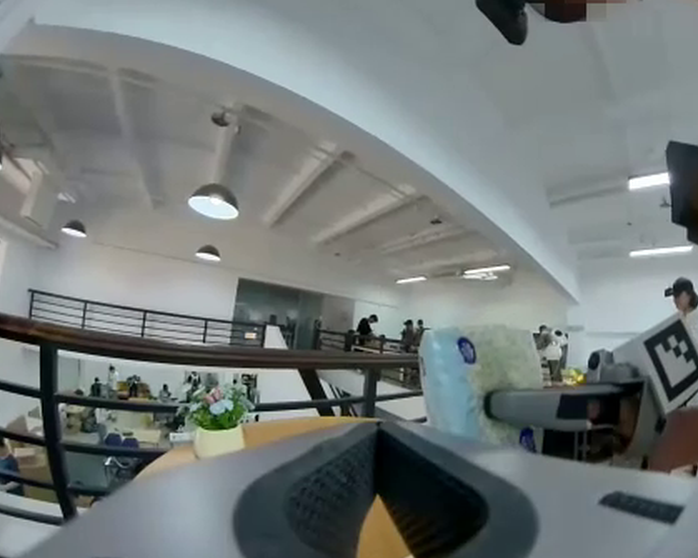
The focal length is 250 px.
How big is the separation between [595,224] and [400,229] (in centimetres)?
360.0

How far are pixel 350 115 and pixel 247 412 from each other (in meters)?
1.250

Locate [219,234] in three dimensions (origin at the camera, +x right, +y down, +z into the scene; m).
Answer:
(-2.816, -0.997, 5.212)

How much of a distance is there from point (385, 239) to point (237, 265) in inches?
130.16

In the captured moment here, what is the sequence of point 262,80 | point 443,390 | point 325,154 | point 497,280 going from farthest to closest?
1. point 497,280
2. point 325,154
3. point 262,80
4. point 443,390

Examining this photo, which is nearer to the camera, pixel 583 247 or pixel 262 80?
pixel 262 80

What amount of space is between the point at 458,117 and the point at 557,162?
189.7 cm

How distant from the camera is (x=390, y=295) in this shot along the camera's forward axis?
6851 mm

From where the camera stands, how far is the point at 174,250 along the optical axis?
470.2cm

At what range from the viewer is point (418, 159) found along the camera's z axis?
1331 mm

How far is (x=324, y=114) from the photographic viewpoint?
1.049 meters

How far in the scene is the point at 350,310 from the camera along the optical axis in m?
6.069

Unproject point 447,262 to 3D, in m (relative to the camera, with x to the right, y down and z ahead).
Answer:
(2.286, -0.414, 5.608)

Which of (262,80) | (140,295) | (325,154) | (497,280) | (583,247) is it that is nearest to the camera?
(262,80)

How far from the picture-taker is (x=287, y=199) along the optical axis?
4.442 meters

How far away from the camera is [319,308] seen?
6.324 meters

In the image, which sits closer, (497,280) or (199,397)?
(199,397)

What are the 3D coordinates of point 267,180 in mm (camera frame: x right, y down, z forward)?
(-1384, -1663, 4094)

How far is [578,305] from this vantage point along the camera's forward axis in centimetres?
388.0

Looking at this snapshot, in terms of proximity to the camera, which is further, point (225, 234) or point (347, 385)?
point (225, 234)

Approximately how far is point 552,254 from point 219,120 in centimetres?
411.0

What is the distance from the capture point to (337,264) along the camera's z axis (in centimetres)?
658.9

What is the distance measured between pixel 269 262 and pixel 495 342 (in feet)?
19.509
